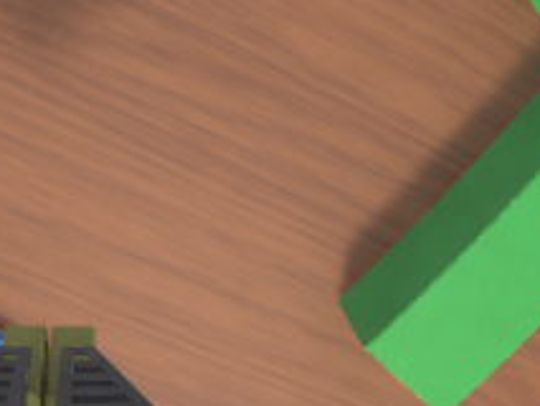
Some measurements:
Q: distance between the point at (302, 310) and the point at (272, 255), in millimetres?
I'd say 24 mm.
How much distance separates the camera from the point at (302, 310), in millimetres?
The camera is 263 mm from the point at (302, 310).
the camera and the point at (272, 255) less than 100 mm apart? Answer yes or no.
no
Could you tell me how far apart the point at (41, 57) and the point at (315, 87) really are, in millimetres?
approx 83 mm
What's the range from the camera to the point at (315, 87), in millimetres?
Depth: 237 mm.
